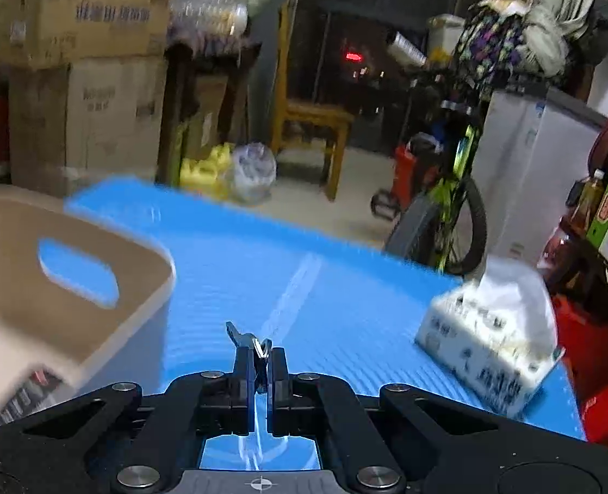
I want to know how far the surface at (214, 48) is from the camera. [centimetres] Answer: Close to 121.3 cm.
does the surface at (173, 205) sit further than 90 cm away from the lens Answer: No.
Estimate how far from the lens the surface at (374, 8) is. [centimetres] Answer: 262.6 cm from the camera.
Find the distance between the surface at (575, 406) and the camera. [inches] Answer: Its depth is about 13.5 in.
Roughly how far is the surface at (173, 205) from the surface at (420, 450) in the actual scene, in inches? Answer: It's about 21.2 in.
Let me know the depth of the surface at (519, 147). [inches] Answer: It's roughly 50.3 in from the lens.
